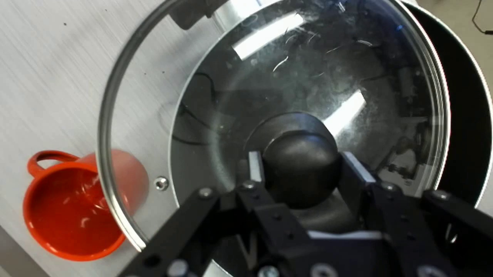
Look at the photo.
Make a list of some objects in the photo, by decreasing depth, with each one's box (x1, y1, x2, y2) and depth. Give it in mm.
- red mug: [23, 150, 149, 261], 298 mm
- black cooking pot: [215, 4, 492, 277], 237 mm

